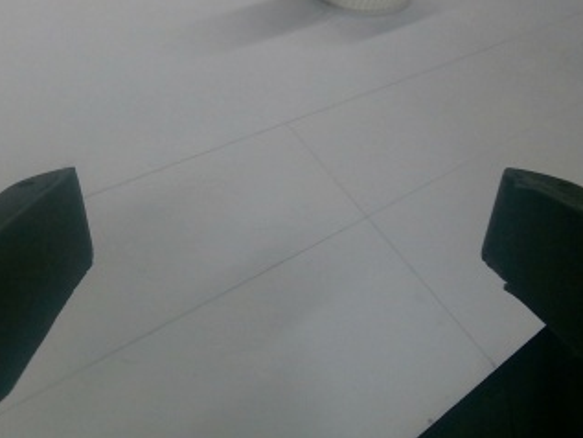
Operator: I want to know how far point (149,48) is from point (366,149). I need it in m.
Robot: 0.191 m
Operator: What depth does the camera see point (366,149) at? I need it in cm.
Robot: 29.3 cm
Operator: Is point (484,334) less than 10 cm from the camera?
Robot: no
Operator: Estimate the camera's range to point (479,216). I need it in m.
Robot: 0.277 m
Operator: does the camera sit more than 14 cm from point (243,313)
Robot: yes
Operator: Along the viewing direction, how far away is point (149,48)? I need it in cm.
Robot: 31.3 cm
